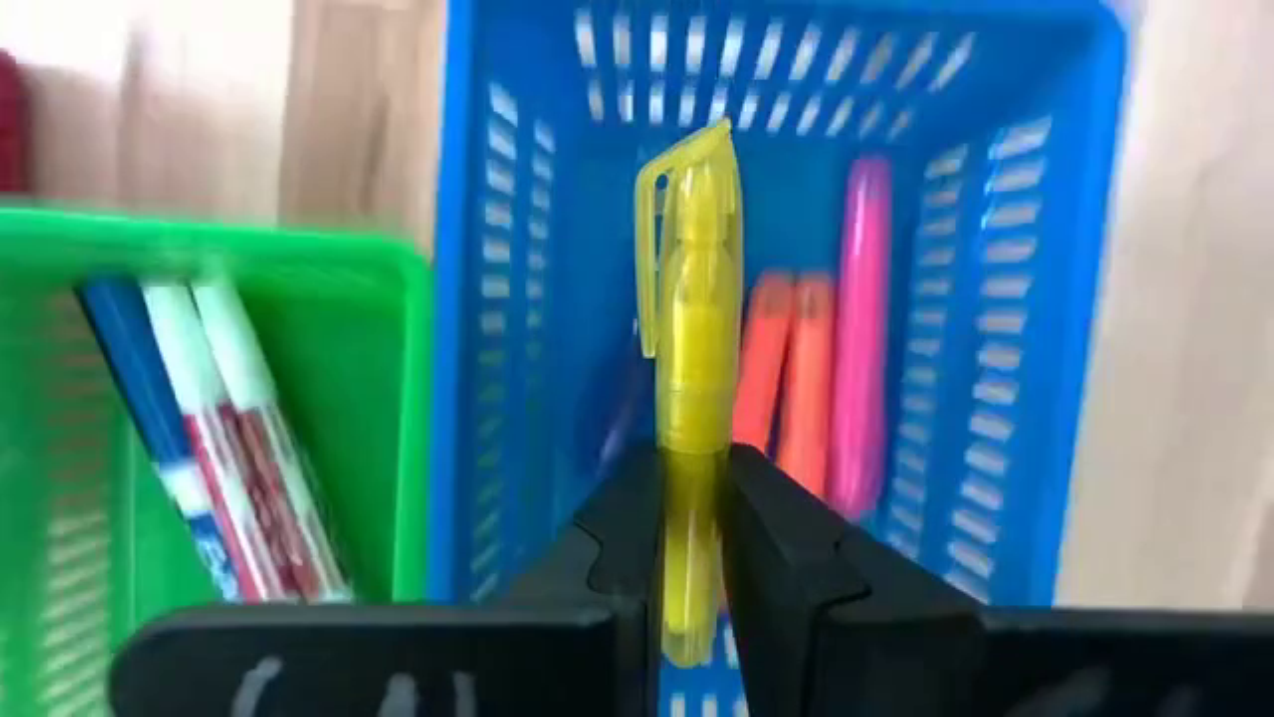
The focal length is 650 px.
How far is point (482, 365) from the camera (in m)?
0.13
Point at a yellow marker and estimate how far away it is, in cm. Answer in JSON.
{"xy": [687, 317], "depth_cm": 9.0}
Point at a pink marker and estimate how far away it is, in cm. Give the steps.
Position in the image: (856, 449)
Edge pixels: (837, 336), (885, 339)
Size in pixels = √((885 − 837)² + (339 − 336)²) = 48 px
True size ≈ 1.2 cm
Distance from the camera = focal length × true size ÷ size in pixels = 650 × 1.2 ÷ 48 = 16.2 cm
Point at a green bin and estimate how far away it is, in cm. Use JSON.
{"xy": [100, 564], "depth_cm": 17.0}
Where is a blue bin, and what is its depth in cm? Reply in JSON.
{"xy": [970, 86], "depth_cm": 12.8}
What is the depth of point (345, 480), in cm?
17.2
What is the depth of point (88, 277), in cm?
14.7
